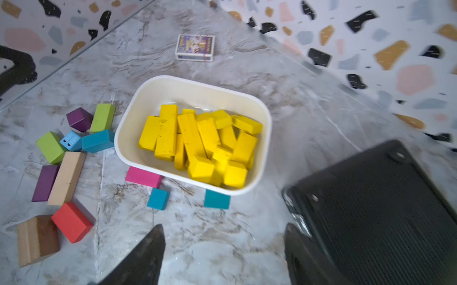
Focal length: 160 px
the teal block at x=97, y=141 horizontal offset from tool tip (cm):
24 left
the tan wooden block at x=61, y=196 lateral side relative to the gripper:
left
wrist cam up-down from the tool axis to the white tub at x=165, y=89 (cm):
3 up
sideways move to the white tub at x=165, y=89 (cm):
12 left
the smaller tan cube at x=37, y=232 lateral offset from jaws (cm):
29 left
